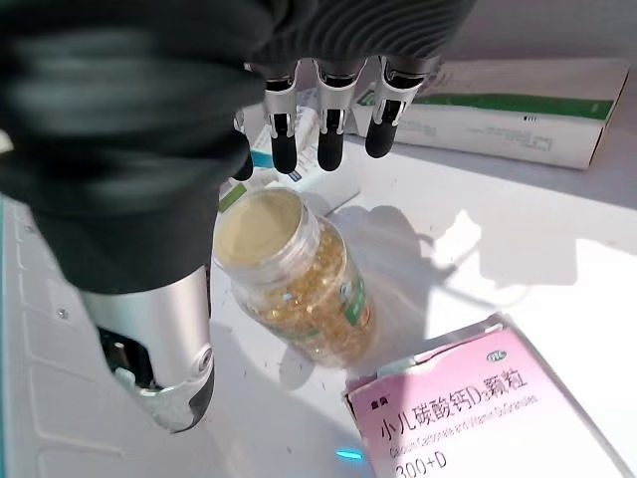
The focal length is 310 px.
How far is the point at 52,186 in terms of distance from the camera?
0.146 ft

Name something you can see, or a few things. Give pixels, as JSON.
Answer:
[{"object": "pink medicine box", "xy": [489, 409]}]

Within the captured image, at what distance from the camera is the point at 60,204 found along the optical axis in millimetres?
45

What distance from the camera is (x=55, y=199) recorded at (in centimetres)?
4.5
